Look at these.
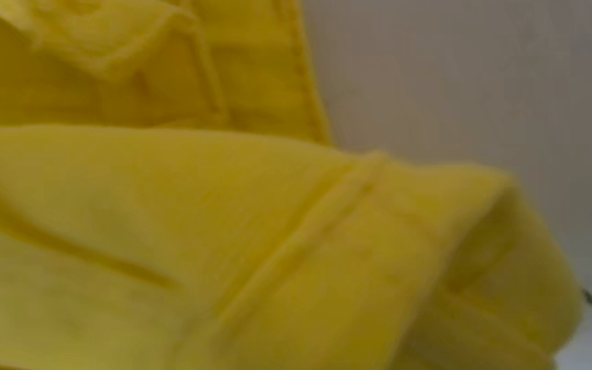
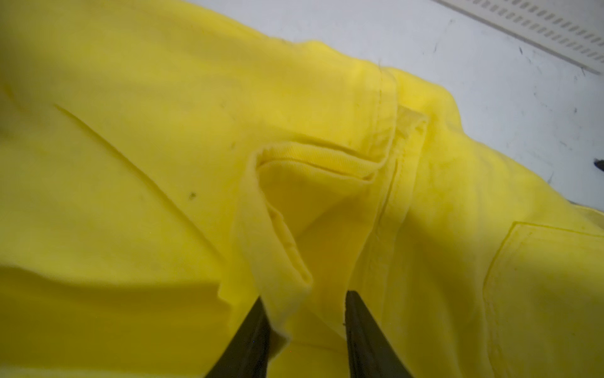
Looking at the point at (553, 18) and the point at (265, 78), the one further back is the point at (553, 18).
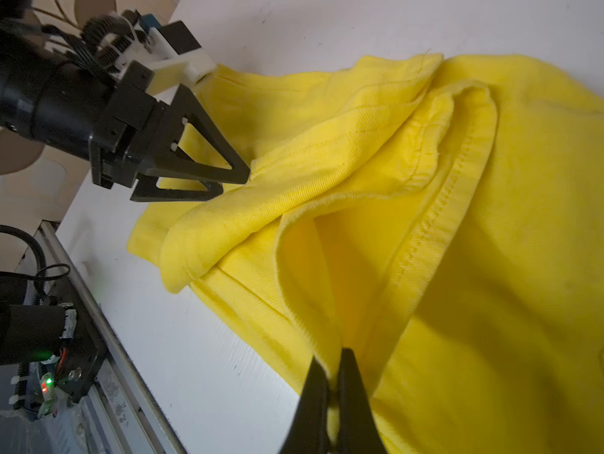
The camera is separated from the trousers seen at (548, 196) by 12cm.
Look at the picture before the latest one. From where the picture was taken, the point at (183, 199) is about 13cm away.
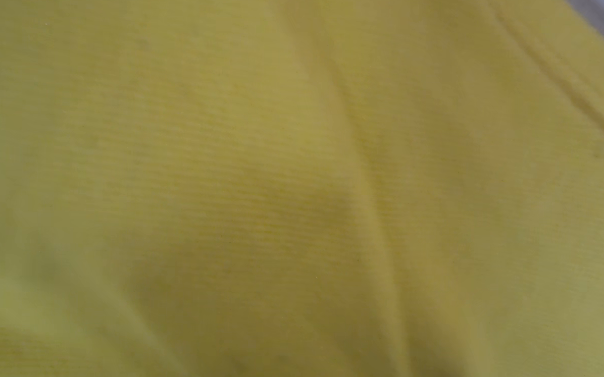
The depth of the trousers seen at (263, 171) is 9cm.
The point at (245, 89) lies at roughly 8cm from the camera.
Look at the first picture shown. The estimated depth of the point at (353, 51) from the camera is 11cm.
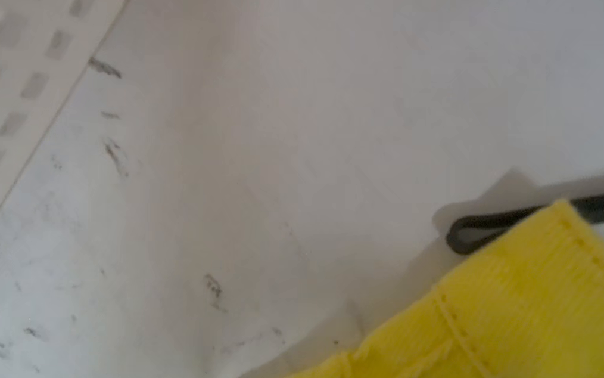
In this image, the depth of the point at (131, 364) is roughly 11cm.
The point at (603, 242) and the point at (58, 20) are 13cm apart.
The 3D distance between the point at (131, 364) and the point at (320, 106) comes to 9cm.
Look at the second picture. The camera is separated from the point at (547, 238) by 15cm.
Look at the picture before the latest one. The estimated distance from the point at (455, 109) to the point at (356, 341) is 6cm.
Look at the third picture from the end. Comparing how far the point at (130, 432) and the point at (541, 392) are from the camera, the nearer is the point at (541, 392).
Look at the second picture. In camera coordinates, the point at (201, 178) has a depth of 13cm.
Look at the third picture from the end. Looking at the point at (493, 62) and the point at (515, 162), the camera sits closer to the point at (515, 162).
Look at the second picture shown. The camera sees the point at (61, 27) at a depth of 13cm.
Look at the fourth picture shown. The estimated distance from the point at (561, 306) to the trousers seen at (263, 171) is 9cm.
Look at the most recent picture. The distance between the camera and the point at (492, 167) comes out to 9cm.
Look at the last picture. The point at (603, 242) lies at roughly 8cm from the camera.
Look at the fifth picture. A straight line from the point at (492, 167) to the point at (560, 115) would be 2cm long.
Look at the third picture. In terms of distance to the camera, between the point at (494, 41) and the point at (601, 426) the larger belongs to the point at (494, 41).
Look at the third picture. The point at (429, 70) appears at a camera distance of 16cm.
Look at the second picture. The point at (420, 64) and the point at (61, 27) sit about 29cm from each other.
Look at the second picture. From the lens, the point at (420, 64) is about 22cm away.
